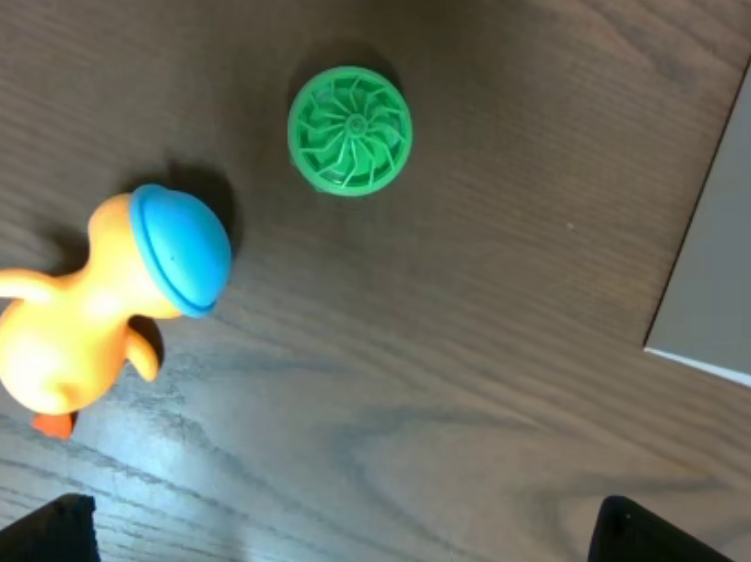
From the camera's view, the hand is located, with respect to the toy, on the right.
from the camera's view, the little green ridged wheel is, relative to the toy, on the right.
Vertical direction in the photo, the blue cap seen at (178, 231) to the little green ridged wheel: up.
